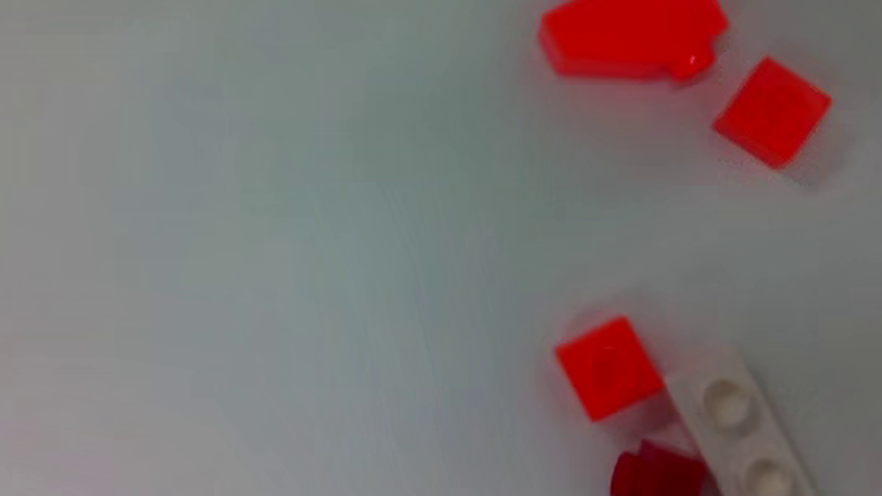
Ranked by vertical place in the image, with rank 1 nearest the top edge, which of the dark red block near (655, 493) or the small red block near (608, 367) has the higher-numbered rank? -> The dark red block
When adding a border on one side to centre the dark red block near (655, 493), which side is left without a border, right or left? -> Left
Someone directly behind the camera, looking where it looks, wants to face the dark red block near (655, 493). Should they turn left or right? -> Right
